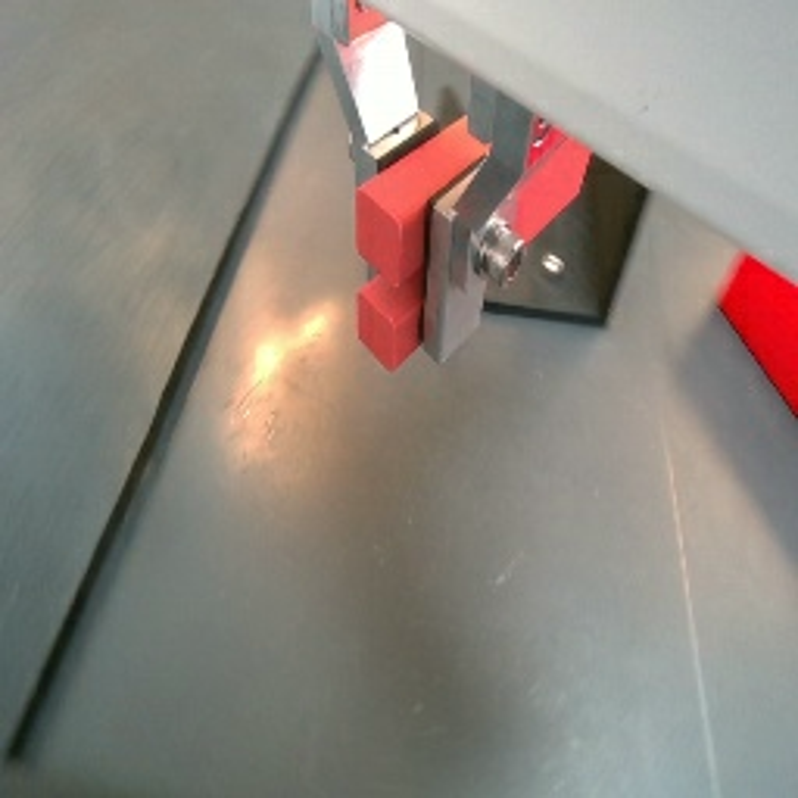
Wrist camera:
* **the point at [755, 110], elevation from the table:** 16.9 cm
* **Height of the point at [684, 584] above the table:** 0.0 cm
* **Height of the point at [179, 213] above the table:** 3.1 cm
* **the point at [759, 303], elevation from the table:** 1.9 cm
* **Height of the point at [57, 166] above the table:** 6.8 cm
